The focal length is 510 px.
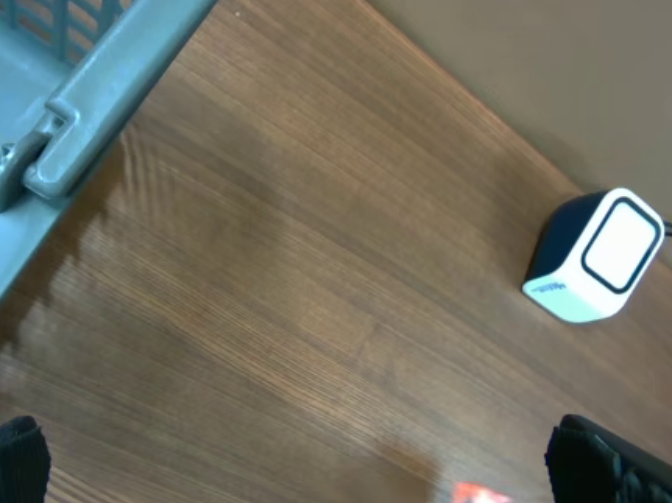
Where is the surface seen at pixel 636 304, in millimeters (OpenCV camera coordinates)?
(360, 64, 628)

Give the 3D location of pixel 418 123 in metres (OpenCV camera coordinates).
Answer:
(0.083, -0.130, 0.527)

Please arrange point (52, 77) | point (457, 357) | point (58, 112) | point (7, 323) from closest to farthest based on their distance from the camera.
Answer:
point (58, 112), point (7, 323), point (52, 77), point (457, 357)

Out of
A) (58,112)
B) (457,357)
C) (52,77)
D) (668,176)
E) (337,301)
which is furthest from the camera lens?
(668,176)

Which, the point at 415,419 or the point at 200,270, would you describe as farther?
the point at 415,419

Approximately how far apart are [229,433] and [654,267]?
558mm

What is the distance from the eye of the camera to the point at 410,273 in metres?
0.49

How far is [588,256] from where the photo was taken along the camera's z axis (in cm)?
50.5

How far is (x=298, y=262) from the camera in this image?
44.3 centimetres

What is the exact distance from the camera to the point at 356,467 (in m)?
0.43

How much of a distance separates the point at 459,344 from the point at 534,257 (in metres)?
0.14

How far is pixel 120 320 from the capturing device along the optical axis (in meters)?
0.37

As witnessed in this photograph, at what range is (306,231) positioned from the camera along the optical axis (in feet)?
1.48

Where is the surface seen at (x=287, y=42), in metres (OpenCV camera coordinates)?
(-0.046, -0.195, 0.476)

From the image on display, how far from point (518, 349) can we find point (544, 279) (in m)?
0.08

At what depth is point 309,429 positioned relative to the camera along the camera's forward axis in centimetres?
42.2

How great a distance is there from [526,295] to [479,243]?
0.258 ft

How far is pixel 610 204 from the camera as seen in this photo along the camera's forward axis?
0.51m

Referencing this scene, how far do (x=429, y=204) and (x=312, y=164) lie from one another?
13.0 cm

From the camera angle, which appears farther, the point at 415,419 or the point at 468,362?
the point at 468,362

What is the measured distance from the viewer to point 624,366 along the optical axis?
1.974 feet

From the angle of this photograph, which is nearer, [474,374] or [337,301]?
[337,301]

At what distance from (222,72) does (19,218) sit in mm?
278
